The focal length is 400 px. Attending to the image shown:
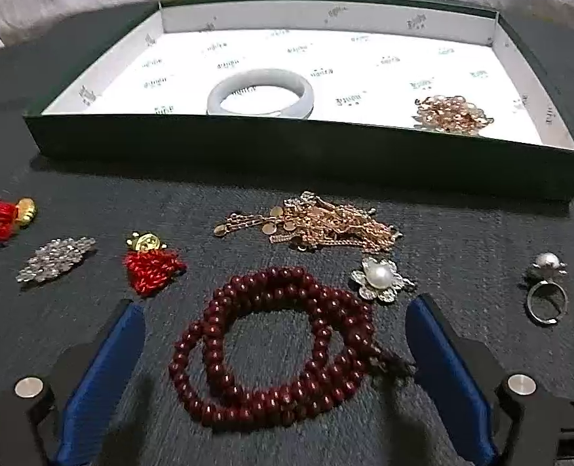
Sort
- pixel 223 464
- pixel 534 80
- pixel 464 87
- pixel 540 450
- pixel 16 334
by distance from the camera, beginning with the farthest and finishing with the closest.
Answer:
pixel 464 87, pixel 534 80, pixel 16 334, pixel 223 464, pixel 540 450

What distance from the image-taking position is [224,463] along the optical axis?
11.8cm

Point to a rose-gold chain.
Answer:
[323, 223]

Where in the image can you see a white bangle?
(261,92)

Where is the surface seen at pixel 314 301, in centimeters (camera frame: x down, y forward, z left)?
(2.6, 15.2, -1.0)

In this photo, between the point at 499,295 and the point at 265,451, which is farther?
the point at 499,295

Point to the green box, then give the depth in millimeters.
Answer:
(303,147), 188 millimeters

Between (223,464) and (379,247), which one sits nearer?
(223,464)

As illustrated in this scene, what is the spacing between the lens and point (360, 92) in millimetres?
257

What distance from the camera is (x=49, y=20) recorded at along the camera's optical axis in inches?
24.00

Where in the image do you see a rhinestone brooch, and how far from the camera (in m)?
(57, 259), 0.169 m

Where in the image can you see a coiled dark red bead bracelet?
(270, 364)

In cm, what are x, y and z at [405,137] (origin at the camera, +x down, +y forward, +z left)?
(-4.2, 17.1, -5.3)

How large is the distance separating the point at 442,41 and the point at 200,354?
32.4 cm

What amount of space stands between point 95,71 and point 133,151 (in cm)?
11.8

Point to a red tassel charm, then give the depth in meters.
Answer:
(5, 213), 0.188 meters

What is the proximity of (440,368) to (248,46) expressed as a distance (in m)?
0.306

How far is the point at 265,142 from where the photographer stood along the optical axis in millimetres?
189

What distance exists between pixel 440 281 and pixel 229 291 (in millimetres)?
87

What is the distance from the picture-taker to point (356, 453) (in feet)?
0.388

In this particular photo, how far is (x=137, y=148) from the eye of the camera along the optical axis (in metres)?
0.210

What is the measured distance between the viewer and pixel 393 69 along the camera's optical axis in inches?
10.96

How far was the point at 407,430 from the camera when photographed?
12.2cm
